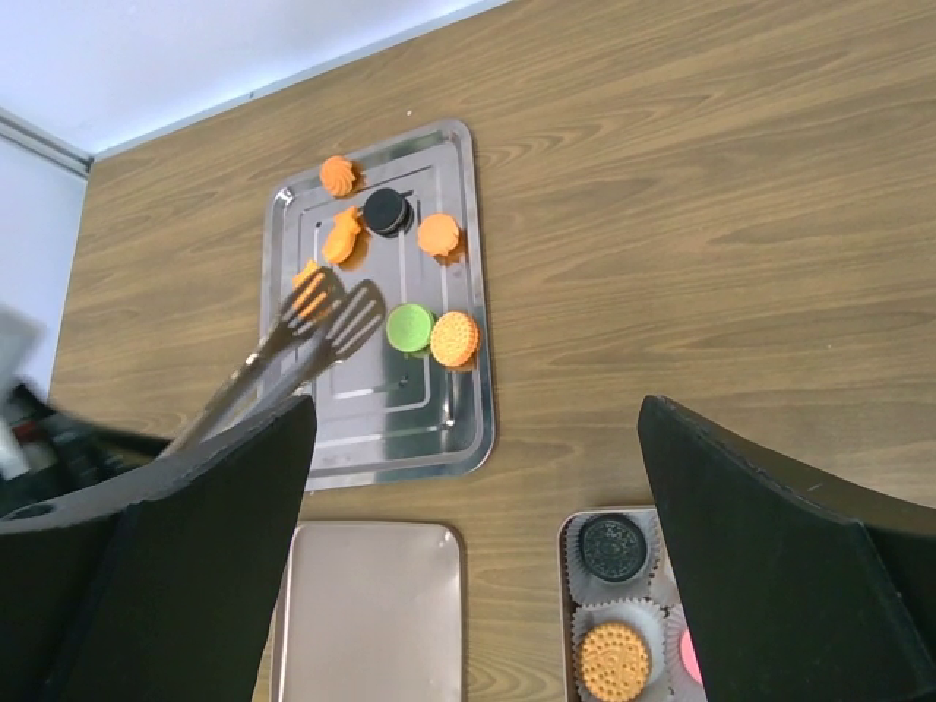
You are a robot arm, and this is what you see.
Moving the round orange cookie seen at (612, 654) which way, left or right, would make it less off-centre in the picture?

Left

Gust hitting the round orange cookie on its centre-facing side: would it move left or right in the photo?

Right

